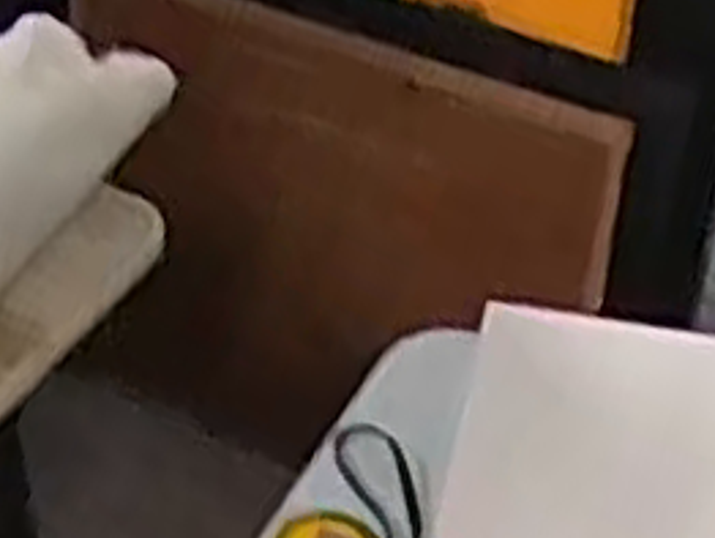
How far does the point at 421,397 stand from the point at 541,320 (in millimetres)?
100

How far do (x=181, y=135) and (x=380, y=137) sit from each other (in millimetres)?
235

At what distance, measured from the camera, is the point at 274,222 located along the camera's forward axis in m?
1.80

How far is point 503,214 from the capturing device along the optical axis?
1658 mm

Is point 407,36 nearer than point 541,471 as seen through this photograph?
No

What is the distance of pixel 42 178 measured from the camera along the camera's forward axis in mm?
958

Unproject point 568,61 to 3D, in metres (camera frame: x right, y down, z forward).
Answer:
(0.193, -0.189, 1.558)

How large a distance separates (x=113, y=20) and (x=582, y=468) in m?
0.93

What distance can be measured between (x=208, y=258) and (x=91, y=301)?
85.8 centimetres

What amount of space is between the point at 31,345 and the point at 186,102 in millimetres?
830

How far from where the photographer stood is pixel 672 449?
1033 mm

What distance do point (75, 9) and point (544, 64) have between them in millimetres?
525

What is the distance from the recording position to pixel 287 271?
183.4 centimetres

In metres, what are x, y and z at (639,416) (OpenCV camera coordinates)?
(0.171, 0.089, 1.049)

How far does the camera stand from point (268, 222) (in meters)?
1.81

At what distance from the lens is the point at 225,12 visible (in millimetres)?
1698

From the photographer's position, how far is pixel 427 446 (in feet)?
3.31

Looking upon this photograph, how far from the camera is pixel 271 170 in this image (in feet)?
5.78

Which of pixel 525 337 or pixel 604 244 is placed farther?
pixel 604 244

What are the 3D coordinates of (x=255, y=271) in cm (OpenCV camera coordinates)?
(-11.1, 0.3, 184.9)
